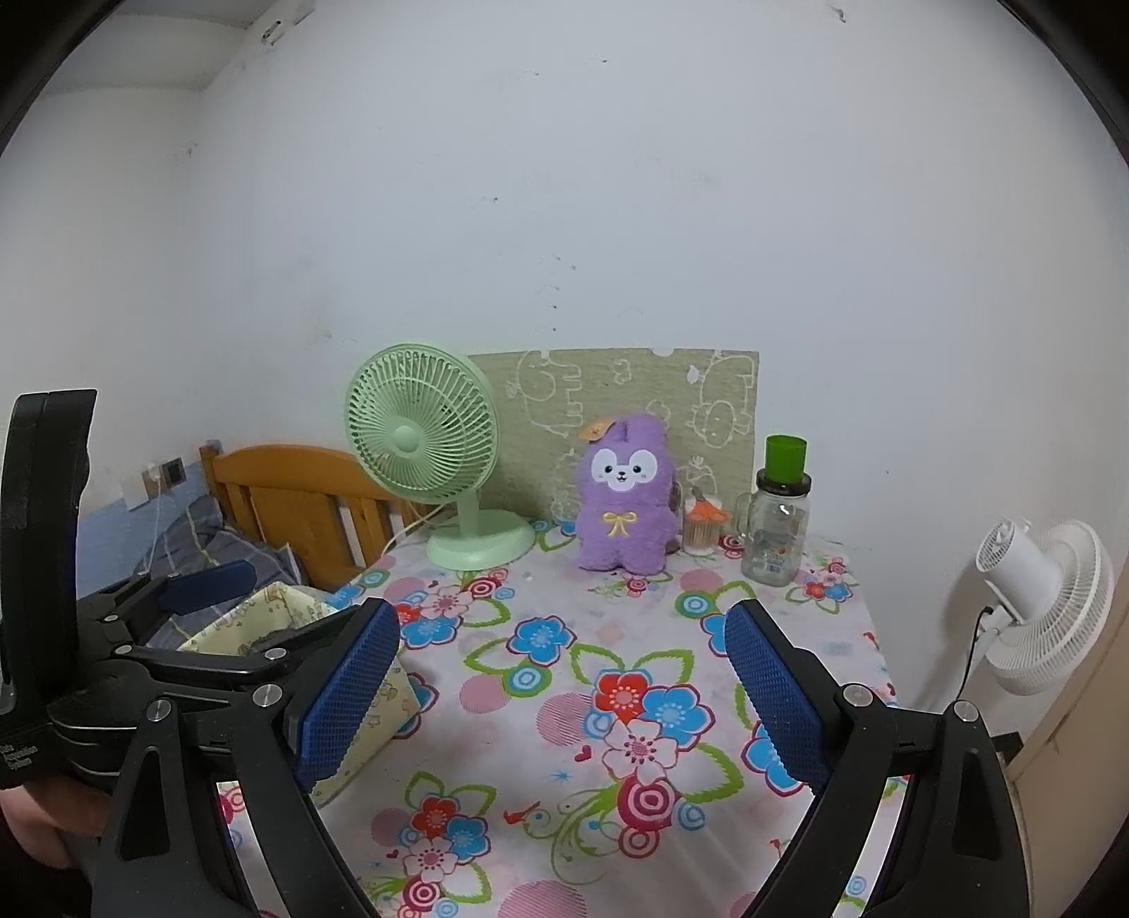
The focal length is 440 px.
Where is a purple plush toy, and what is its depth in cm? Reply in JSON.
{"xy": [625, 476], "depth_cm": 57.7}
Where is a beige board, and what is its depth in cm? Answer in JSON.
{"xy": [547, 393], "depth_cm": 67.6}
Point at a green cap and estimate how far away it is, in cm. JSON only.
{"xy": [785, 454], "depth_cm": 46.1}
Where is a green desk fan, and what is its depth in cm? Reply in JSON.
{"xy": [421, 419], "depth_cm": 49.1}
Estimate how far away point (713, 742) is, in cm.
30.9
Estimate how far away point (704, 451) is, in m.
0.628
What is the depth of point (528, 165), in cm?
54.2
